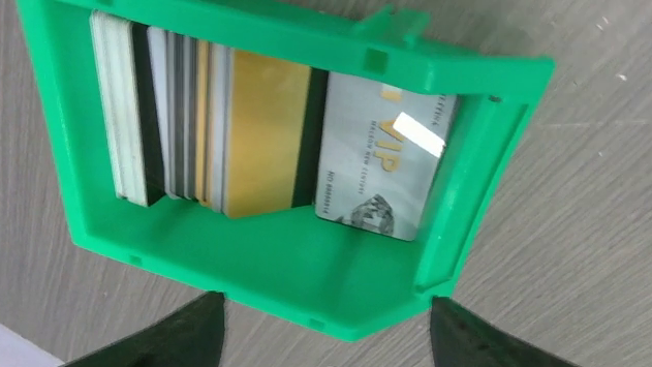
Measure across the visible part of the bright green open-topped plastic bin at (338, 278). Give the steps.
Actual size ≈ 18.0 cm
Edge pixels: (30, 52), (483, 212)
Size in the image = √((483 − 30)² + (212 − 52)²) = 480 px
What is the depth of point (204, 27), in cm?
13.3
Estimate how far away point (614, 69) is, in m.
0.18
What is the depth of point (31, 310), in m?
0.41
